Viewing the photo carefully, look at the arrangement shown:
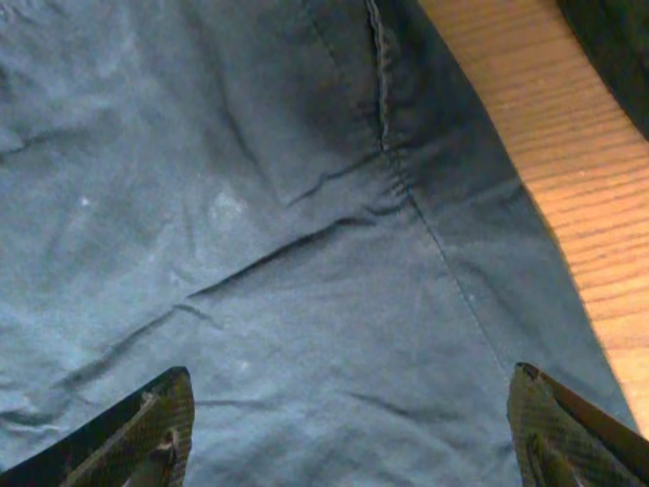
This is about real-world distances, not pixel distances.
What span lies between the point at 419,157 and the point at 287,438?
5.36 inches

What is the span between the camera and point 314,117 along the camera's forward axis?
16.9cm

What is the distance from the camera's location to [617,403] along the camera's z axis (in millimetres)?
185

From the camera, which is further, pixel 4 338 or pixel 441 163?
pixel 4 338

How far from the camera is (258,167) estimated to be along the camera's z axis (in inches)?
6.86

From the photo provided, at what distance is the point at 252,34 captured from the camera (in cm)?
16.4

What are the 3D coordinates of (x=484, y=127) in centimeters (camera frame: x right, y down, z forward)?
(6.2, -4.5, 16.5)

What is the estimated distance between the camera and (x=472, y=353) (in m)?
0.185

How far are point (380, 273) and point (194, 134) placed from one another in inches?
3.63

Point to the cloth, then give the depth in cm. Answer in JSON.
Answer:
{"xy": [231, 230], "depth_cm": 18.1}

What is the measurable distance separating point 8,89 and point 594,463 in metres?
0.217

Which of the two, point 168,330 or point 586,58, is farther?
point 168,330

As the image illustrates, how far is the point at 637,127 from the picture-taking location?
160 mm

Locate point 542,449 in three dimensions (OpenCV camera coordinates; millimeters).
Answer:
(40, 38, 79)

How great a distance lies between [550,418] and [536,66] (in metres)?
0.135

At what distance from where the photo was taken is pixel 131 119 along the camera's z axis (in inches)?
6.84

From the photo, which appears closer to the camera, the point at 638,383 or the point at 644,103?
the point at 644,103

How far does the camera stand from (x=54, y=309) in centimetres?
19.3
